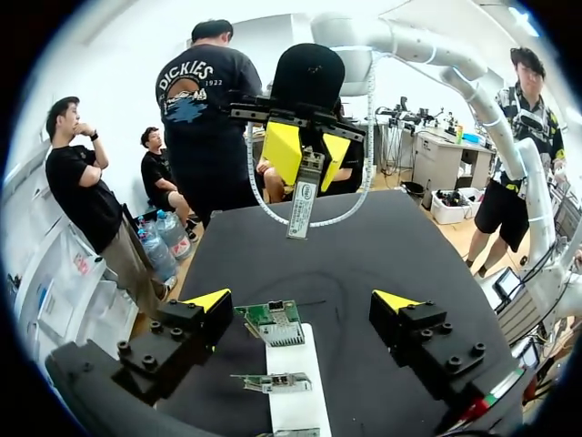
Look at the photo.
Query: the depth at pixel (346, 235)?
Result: 18.6 in
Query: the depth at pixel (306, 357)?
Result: 9.8 in
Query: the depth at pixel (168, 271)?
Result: 51.4 in
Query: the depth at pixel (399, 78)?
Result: 76.9 in
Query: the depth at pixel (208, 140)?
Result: 22.5 in
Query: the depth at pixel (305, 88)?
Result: 6.0 in
